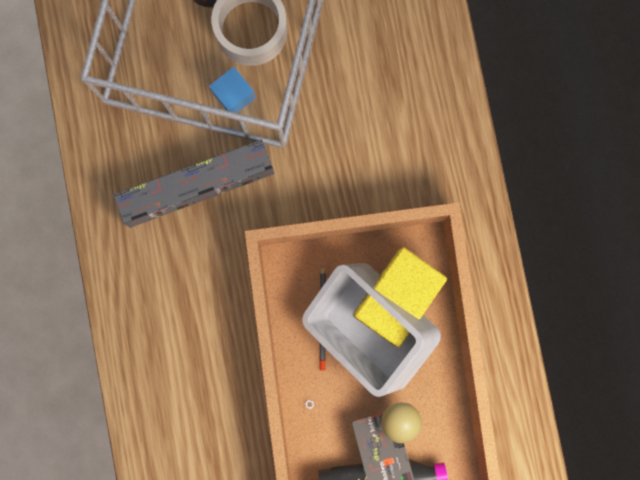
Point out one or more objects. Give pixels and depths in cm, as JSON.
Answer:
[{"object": "bin", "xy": [362, 342], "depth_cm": 124.7}, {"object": "ball", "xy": [401, 422], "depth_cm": 117.4}]

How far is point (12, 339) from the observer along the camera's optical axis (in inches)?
81.19

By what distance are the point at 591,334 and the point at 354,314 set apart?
19.21 inches

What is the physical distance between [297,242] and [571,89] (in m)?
0.436

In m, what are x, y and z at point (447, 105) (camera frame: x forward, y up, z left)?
(1.305, 0.173, -0.164)

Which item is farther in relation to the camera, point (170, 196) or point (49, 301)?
point (49, 301)

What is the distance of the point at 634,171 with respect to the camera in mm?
1191

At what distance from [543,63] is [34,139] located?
1.102m

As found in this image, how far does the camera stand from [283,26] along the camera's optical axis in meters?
1.265

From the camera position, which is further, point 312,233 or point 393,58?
point 393,58

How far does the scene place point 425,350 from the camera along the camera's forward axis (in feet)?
3.859

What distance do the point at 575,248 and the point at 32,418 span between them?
1.154 m

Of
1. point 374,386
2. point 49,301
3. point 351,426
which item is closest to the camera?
point 374,386

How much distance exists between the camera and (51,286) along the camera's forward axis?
81.57 inches

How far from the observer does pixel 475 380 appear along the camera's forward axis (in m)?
1.199

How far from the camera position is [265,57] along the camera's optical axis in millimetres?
1286

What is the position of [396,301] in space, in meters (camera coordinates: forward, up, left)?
(1.187, -0.072, -0.090)

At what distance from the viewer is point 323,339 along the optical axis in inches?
47.96
